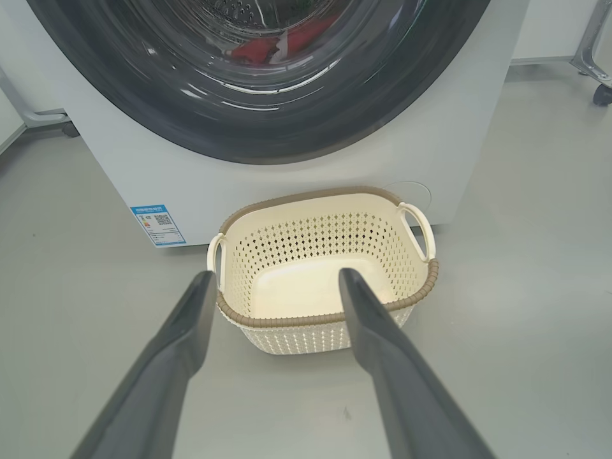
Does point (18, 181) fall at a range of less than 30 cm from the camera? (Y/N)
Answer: N
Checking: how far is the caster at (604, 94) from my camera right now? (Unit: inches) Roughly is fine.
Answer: Approx. 35 in
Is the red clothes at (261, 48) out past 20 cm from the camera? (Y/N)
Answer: Y
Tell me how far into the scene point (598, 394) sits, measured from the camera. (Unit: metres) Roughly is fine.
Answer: Approx. 0.41 m
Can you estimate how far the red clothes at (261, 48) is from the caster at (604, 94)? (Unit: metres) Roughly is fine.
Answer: Approx. 0.99 m
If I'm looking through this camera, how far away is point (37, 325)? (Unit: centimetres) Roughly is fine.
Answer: Approx. 51 cm
